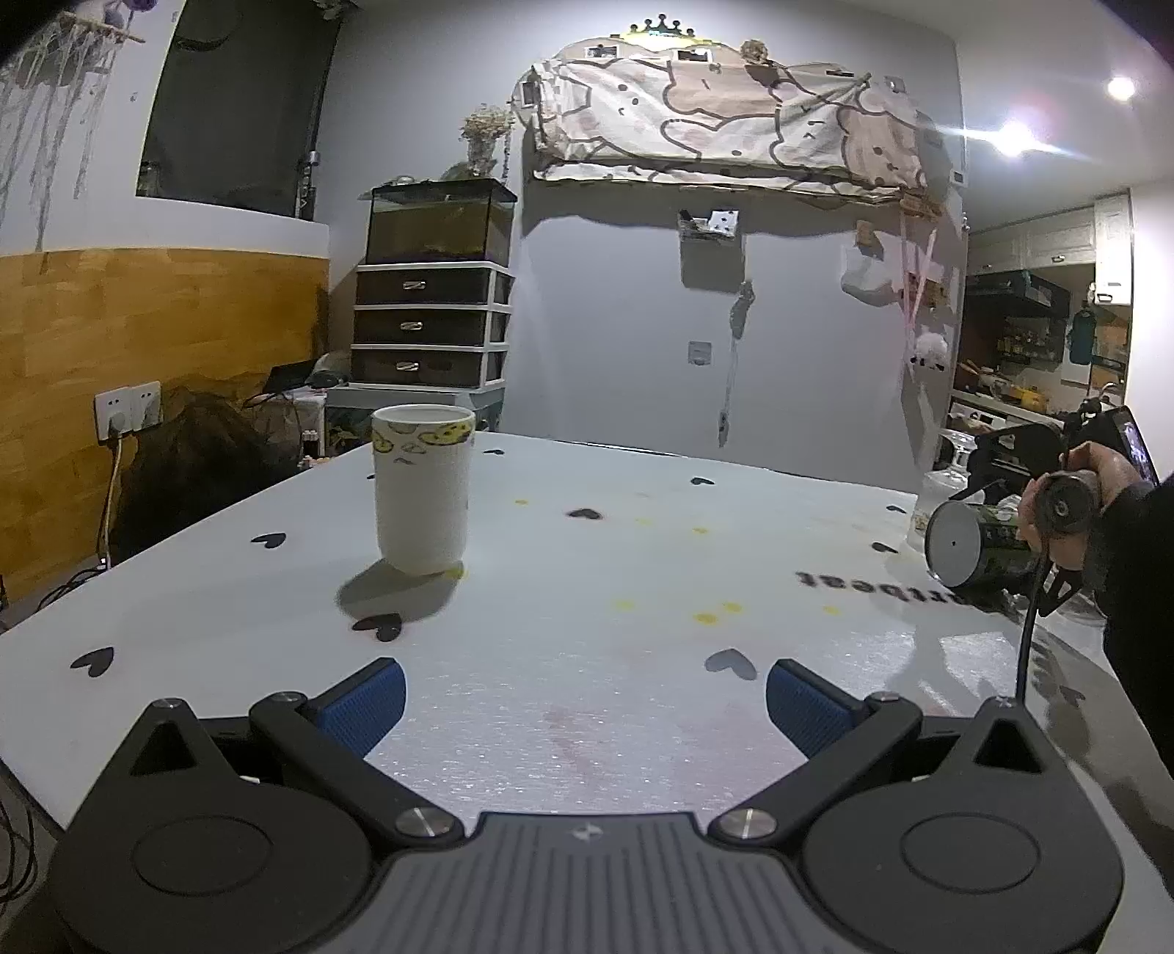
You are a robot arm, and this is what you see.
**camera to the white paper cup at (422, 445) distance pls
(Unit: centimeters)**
29.8 centimeters

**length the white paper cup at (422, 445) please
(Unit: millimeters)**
109 millimeters

